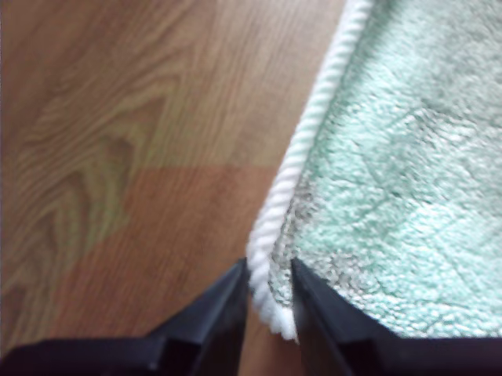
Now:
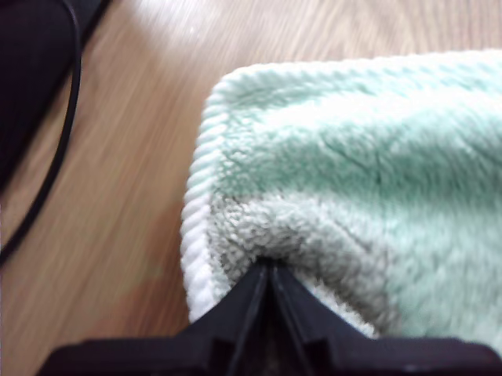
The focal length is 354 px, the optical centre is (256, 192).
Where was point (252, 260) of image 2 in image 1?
moved
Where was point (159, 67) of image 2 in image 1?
out of view
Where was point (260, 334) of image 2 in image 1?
on the gripper
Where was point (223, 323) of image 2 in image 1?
on the gripper
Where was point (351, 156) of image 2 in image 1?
out of view
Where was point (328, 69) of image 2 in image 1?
out of view
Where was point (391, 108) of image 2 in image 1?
out of view
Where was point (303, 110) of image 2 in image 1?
out of view
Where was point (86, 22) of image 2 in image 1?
out of view
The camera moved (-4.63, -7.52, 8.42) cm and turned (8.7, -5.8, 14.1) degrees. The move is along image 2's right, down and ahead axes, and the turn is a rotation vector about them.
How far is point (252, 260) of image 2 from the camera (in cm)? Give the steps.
In image 1: it moved, so can't triangulate
Depth ~ 12.0 cm
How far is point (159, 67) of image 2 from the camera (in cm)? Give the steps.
In image 1: out of view, so can't triangulate
Depth ~ 18.5 cm
